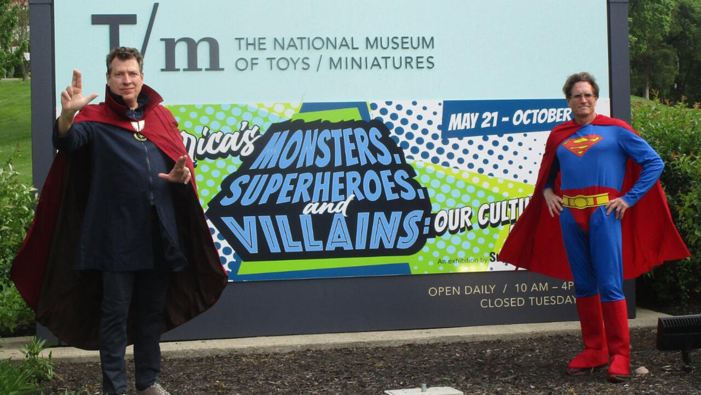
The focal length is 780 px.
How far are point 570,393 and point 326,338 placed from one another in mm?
2086

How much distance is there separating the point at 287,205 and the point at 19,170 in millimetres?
16582

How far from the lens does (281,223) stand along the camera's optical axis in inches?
239

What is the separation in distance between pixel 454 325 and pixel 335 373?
154 cm

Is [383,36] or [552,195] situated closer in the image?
[552,195]

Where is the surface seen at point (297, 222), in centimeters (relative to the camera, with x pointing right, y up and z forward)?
(-42, -19, 610)

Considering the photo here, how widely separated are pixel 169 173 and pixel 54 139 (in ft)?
2.20

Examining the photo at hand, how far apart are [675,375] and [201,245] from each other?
3072mm

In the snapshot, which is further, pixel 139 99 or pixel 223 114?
pixel 223 114

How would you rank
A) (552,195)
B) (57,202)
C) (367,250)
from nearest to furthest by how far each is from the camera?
(57,202), (552,195), (367,250)

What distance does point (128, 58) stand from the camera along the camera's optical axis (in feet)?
13.6

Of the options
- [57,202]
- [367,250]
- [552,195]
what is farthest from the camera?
[367,250]

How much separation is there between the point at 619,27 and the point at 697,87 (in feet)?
189

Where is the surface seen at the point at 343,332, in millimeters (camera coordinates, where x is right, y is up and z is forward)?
(-59, -1080, 6250)

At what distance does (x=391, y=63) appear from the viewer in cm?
623

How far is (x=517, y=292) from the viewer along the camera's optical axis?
254 inches

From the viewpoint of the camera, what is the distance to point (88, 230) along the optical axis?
163 inches

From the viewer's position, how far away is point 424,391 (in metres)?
4.24

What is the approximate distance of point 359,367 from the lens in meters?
5.34

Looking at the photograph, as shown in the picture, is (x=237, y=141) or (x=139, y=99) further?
(x=237, y=141)

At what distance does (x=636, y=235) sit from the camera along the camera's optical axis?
525 centimetres

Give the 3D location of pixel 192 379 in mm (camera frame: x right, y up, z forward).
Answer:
(-1037, -1197, 5117)

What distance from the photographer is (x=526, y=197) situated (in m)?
6.40
